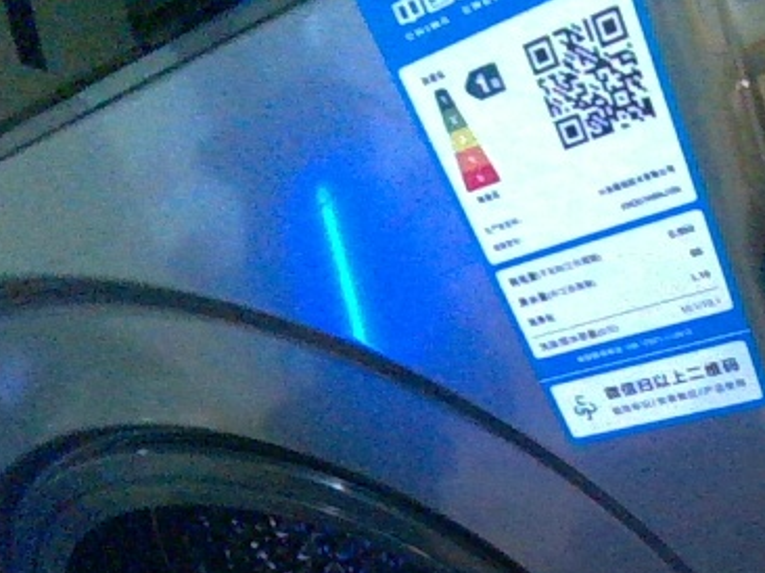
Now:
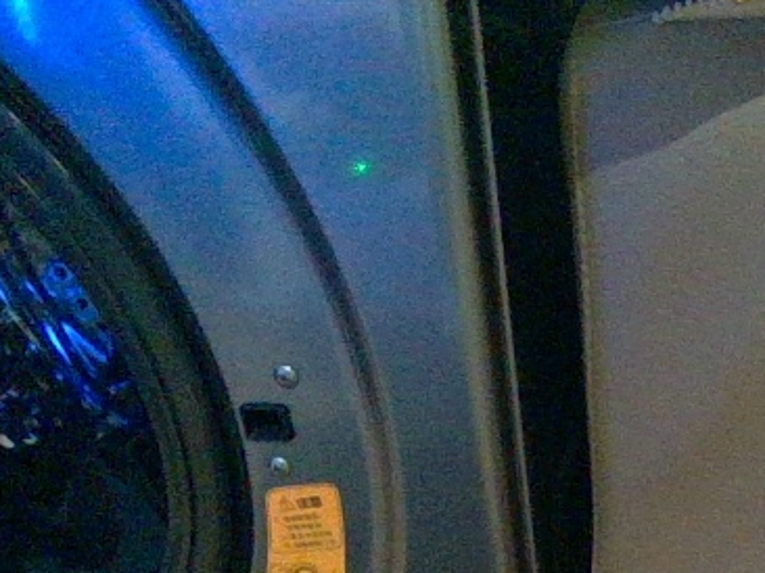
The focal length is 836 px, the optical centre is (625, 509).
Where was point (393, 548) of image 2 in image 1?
out of view
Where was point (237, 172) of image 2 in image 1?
[638, 566]
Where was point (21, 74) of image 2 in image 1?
[465, 528]
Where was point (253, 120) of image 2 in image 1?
[648, 532]
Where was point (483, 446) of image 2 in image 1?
out of view
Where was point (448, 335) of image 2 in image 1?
out of view
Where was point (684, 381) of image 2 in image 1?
out of view
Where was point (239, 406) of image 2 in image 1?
out of view
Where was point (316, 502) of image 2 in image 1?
out of view
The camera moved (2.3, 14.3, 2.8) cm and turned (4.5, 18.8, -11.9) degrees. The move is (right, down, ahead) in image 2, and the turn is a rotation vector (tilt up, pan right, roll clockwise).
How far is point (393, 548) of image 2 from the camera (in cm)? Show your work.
Same point in image 1: out of view, so can't triangulate
Estimated depth ≈ 34.1 cm
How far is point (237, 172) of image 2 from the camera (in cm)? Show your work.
Same point in image 1: (638, 566)
Lens distortion: small
With the camera's turn undone = (638, 566) rotated by (-4.5, -18.8, 11.9) degrees = (335, 609)
Parallax in y = 609 − 172 = 437 px
Pixels from centre = 609 − 509 = 100 px
Depth = (focal length × move down − pixels from centre × move ahead) ÷ parallax = (836 × 14.3 − 100 × 2.8) ÷ 437 = (11954.8 − 280) ÷ 437 = 11674.8 ÷ 437 = 26.7 cm
